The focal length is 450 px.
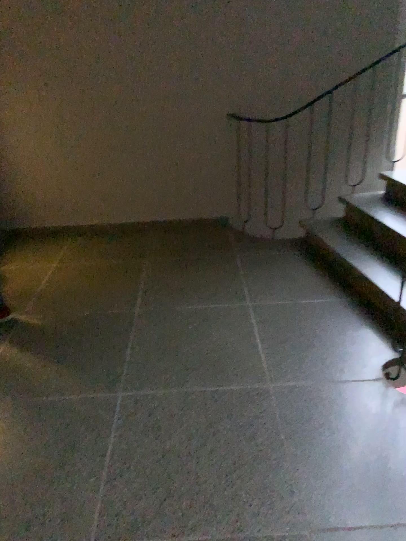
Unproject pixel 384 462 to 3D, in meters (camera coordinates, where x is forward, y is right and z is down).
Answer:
(1.62, 0.66, 0.72)

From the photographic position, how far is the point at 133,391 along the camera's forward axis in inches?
80.1

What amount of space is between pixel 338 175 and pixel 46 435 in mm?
3066

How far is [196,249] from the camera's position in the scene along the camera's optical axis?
3488 millimetres

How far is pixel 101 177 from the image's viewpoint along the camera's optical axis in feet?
12.3

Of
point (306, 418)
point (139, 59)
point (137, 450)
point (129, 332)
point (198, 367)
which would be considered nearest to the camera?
point (137, 450)

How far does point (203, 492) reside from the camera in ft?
5.07

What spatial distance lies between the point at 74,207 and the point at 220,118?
144cm

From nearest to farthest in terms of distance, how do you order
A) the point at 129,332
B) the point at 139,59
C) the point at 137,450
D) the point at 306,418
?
1. the point at 137,450
2. the point at 306,418
3. the point at 129,332
4. the point at 139,59

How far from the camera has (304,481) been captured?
5.13ft

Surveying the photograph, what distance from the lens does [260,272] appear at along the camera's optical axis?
10.1 feet

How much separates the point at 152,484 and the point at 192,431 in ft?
0.91

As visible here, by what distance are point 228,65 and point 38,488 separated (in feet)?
10.0

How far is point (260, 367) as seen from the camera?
7.09 feet

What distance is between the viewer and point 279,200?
12.8ft

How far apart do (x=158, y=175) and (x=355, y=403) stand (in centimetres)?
251

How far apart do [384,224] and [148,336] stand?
5.53 feet

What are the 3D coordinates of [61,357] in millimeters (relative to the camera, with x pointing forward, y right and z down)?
(2299, -722, 475)

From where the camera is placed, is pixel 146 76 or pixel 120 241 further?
pixel 120 241

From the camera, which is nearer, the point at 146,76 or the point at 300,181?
the point at 146,76

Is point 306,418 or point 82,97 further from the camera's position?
point 82,97

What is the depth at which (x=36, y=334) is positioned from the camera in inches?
99.1

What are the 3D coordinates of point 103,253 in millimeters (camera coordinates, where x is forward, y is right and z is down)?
(3484, -766, -86)
